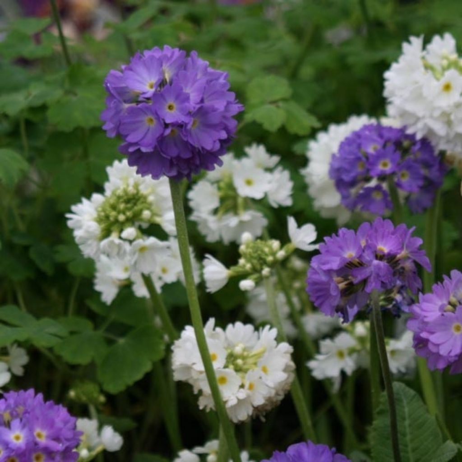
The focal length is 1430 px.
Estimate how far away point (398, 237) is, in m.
0.60
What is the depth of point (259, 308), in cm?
81.9
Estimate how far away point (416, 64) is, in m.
0.74
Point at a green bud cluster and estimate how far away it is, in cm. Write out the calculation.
Location: (124, 211)
Edge pixels: (98, 224), (148, 199)
Size in the image = √((148 − 98)² + (224 − 199)²) = 56 px
True size ≈ 2.7 cm
Distance = focal length × true size ÷ size in the image = 1430 × 2.7 ÷ 56 = 68.9 cm
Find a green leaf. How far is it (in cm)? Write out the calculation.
Location: (131, 358)
Edge pixels: (102, 385), (159, 330)
Size in the image = √((159 − 102)² + (385 − 330)²) = 79 px
True size ≈ 4.1 cm
Distance = focal length × true size ÷ size in the image = 1430 × 4.1 ÷ 79 = 74.2 cm
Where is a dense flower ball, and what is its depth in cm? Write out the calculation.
Location: (170, 113)
Edge pixels: (111, 71), (224, 150)
Size in the image = √((224 − 111)² + (150 − 71)²) = 138 px
True size ≈ 5.9 cm
Distance = focal length × true size ÷ size in the image = 1430 × 5.9 ÷ 138 = 61.1 cm
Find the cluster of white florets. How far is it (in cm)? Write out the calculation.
Location: (127, 232)
Edge pixels: (116, 161), (138, 296)
Size in the image = √((138 − 116)² + (296 − 161)²) = 137 px
True size ≈ 6.6 cm
Distance = focal length × true size ÷ size in the image = 1430 × 6.6 ÷ 137 = 68.9 cm
